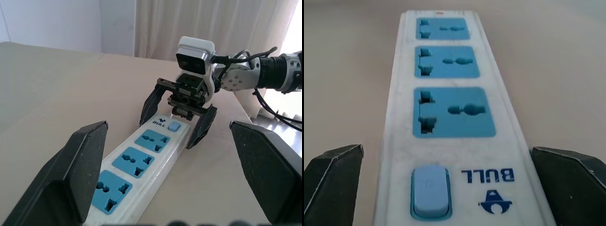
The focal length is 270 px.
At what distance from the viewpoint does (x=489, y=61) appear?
151mm

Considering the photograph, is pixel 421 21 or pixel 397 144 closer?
pixel 397 144

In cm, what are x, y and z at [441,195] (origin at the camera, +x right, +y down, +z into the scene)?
(-0.4, 2.5, 8.1)

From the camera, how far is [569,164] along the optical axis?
0.263 feet

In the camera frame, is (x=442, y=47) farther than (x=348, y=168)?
Yes

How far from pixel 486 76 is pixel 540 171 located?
6.0 centimetres

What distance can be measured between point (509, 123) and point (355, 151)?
2.37 inches

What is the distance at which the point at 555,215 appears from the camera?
84mm

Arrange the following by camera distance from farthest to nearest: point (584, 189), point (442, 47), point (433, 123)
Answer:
1. point (442, 47)
2. point (433, 123)
3. point (584, 189)

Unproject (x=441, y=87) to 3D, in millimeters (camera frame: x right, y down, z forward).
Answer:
(-7, -12, 129)

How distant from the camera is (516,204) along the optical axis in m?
0.082

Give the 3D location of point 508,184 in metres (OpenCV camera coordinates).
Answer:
(0.017, 0.023, 0.087)

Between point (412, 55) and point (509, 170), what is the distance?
0.286 ft

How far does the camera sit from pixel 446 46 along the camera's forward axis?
0.160 m

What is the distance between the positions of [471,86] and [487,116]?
0.024m

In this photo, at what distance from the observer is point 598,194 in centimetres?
6.8

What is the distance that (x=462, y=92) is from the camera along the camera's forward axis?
127 mm

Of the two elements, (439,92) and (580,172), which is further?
(439,92)

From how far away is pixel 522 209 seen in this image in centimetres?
8.1

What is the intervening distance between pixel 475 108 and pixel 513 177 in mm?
39

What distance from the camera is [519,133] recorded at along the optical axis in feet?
0.355

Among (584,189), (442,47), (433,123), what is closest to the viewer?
(584,189)

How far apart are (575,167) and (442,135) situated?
46 mm
